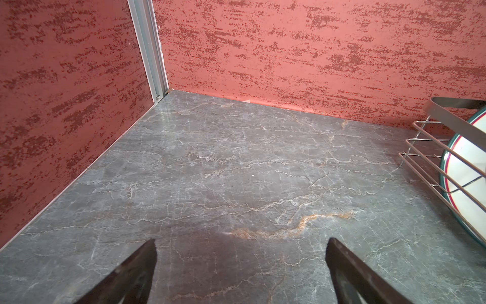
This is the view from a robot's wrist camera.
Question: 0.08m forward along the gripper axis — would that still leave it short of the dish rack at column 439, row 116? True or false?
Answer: True.

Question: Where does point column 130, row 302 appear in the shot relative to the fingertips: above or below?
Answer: Below.

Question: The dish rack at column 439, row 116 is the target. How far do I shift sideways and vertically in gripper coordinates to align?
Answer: Right 0.259m, up 0.026m.

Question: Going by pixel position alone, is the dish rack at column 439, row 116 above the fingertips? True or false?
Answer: True.

